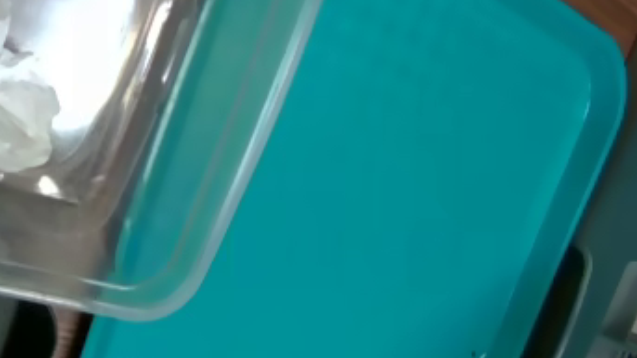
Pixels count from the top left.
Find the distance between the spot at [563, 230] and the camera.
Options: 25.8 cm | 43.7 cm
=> 43.7 cm
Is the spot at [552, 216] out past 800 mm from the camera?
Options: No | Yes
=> No
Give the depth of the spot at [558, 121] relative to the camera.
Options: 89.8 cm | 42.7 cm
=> 42.7 cm
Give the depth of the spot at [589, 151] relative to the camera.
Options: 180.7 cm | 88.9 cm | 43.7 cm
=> 43.7 cm
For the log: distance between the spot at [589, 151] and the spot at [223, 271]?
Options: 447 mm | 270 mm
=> 270 mm
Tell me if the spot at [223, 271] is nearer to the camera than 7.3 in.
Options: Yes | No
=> No
